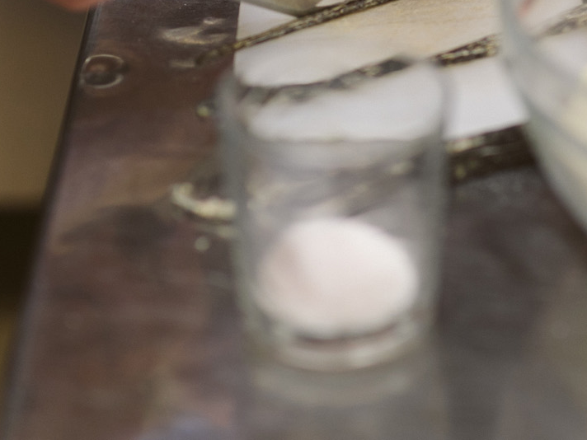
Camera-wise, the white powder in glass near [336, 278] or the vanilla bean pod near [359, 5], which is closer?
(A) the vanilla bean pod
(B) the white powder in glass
(B)
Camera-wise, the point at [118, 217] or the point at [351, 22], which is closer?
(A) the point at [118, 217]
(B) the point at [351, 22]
(A)
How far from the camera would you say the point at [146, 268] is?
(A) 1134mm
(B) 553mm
(B)
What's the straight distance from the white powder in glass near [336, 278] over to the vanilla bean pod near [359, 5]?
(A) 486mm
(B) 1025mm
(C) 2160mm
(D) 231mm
(D)
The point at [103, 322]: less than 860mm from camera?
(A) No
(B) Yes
(B)
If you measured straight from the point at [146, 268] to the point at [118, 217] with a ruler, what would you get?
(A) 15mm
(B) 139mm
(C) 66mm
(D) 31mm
(D)
